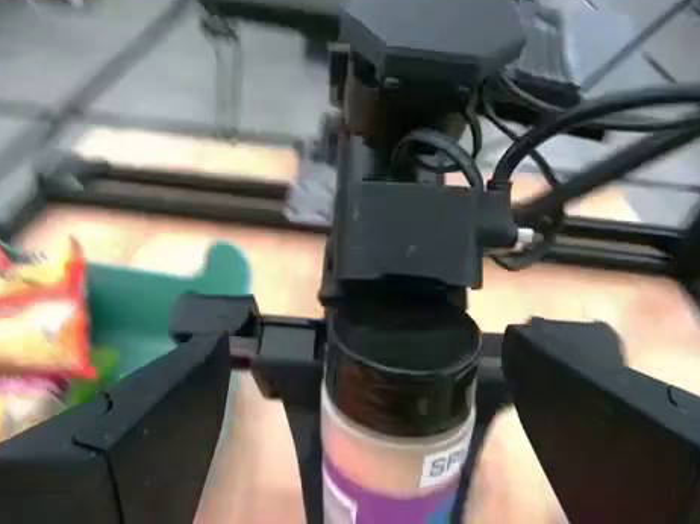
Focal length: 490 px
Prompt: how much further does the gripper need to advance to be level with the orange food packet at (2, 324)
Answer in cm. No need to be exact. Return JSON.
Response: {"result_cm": 21}

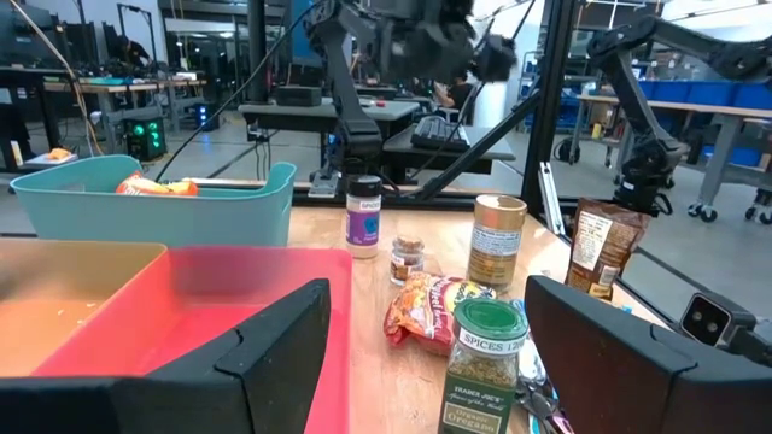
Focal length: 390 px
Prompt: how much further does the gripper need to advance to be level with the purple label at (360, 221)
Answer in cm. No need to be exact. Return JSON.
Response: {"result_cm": 40}

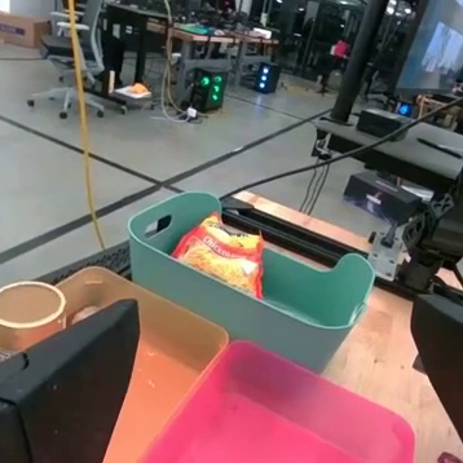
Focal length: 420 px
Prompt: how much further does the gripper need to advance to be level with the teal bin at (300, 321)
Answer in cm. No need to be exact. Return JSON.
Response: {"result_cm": 24}

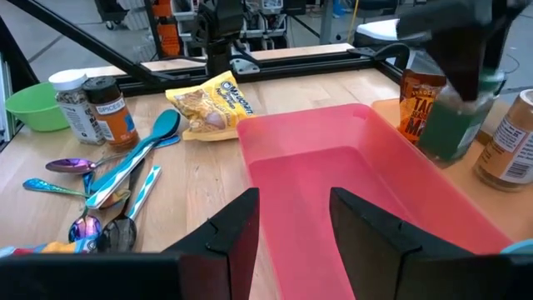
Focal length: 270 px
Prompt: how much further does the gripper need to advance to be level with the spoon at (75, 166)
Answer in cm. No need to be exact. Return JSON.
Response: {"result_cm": 24}

